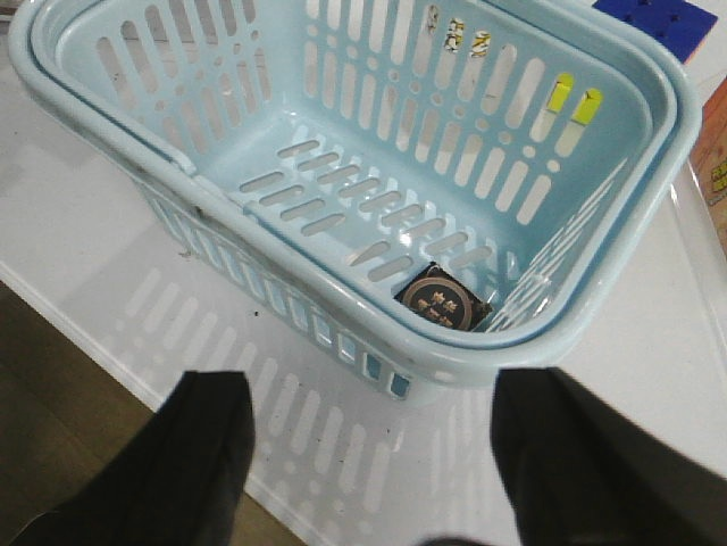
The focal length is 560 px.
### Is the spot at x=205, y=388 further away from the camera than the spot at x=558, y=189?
No.

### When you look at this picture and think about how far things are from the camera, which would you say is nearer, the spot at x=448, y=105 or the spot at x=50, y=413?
Closer: the spot at x=448, y=105

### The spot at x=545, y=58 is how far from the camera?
That's 13.0 in.

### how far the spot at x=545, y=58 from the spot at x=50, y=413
The distance is about 39.3 in.

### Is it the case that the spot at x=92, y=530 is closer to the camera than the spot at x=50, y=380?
Yes.

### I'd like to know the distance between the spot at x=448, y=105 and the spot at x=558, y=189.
roughly 3.8 in

